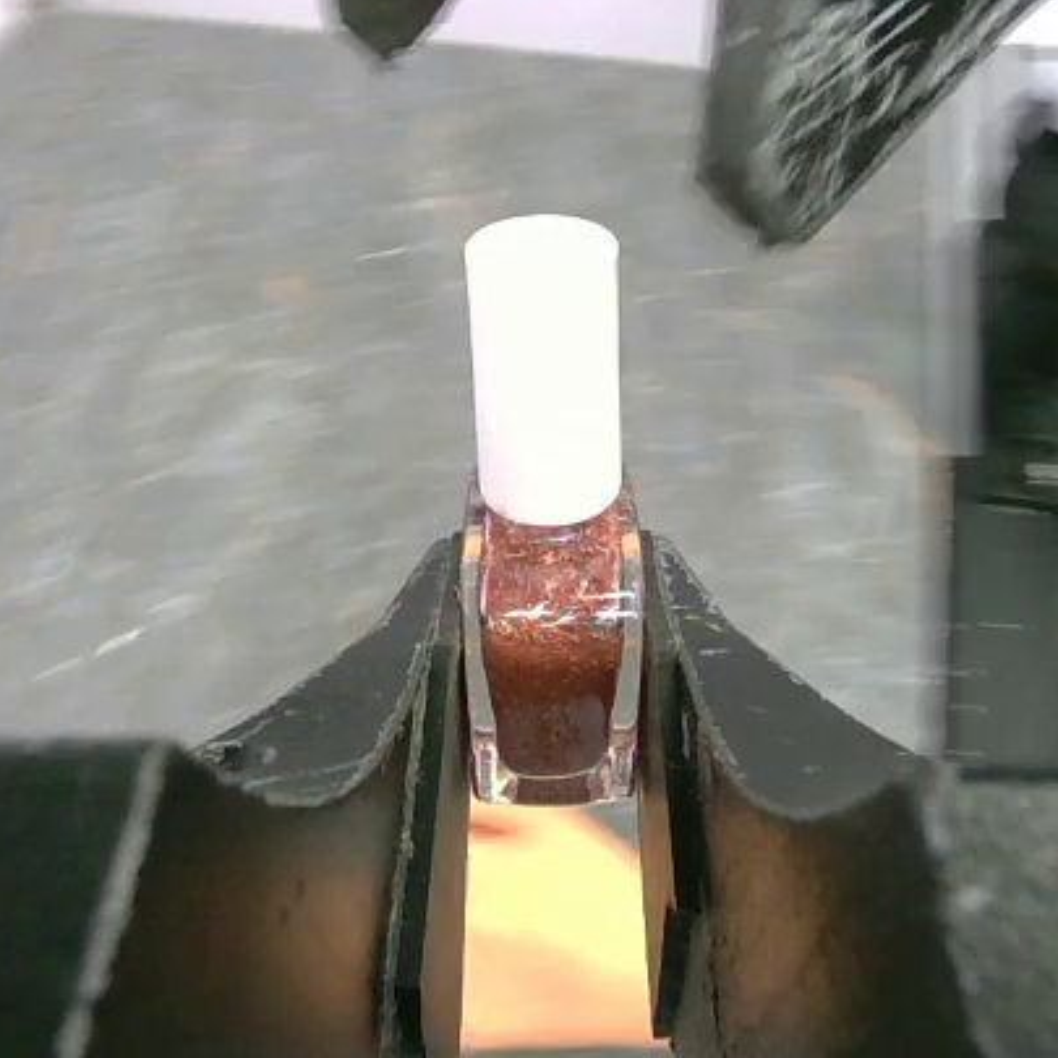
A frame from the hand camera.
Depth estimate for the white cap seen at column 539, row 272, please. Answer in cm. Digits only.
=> 10.0
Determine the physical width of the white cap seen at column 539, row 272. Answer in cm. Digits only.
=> 1.5
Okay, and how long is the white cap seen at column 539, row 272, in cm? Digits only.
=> 3.3
